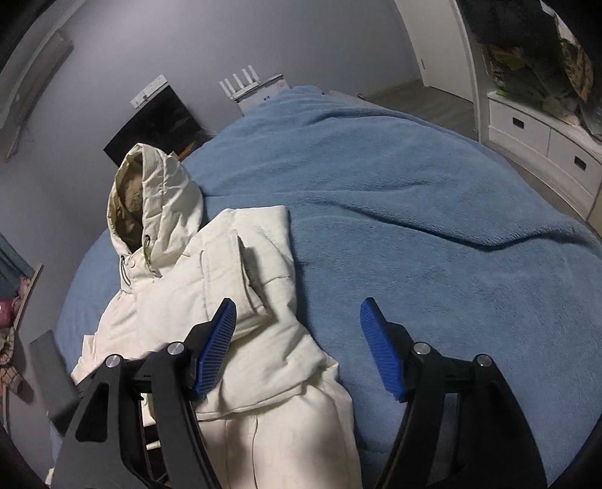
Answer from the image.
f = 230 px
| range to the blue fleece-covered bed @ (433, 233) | 211 mm. |
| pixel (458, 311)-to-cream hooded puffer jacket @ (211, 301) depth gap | 51 mm. |
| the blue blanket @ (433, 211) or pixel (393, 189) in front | The blue blanket @ (433, 211). |
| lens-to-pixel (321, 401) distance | 162 mm. |
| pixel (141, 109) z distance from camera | 1160 mm. |
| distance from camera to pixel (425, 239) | 211 mm. |
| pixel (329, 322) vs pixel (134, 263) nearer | Pixel (329, 322). |
